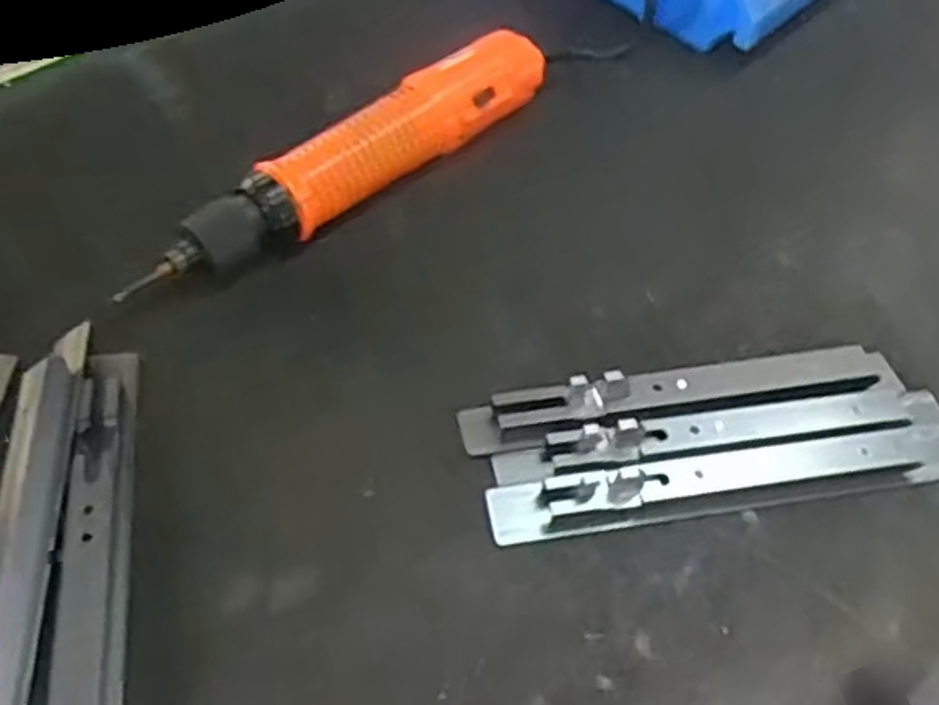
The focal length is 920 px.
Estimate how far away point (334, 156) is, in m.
0.474
